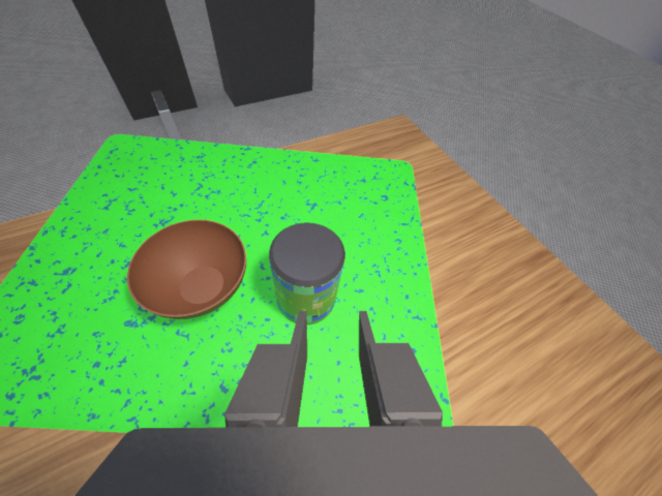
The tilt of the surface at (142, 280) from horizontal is 65 deg.
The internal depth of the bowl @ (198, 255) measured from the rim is 0.052 m.
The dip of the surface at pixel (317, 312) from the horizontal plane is 90 deg.
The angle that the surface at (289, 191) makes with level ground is 0 deg.
